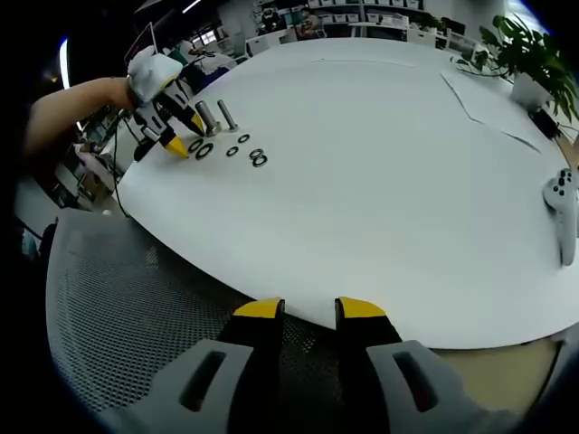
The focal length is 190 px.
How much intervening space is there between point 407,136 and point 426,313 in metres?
0.194

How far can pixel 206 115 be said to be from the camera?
0.269 metres

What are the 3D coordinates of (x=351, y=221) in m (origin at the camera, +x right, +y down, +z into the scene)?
(0.043, 0.005, 0.155)

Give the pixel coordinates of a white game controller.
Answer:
[565, 203]

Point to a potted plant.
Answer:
(529,54)

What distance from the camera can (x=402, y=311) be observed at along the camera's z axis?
0.109 meters

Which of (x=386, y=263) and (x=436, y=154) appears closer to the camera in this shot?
(x=386, y=263)

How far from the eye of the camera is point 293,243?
15.6 cm

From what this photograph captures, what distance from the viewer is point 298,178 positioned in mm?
192

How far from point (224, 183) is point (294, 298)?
0.514ft

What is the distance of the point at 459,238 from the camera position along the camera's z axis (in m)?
0.122

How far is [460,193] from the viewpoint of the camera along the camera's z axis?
14.0cm

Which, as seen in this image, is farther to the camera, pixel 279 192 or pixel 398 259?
pixel 279 192

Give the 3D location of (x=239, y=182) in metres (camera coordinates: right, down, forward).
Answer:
(-0.070, -0.039, 0.211)

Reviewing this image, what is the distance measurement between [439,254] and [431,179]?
3.12 inches

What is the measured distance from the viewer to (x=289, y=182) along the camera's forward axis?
0.192 metres

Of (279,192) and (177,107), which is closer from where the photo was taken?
(279,192)

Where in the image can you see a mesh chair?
(136,307)

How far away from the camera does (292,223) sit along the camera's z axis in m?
0.166

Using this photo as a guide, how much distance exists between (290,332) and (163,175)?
1.091 ft
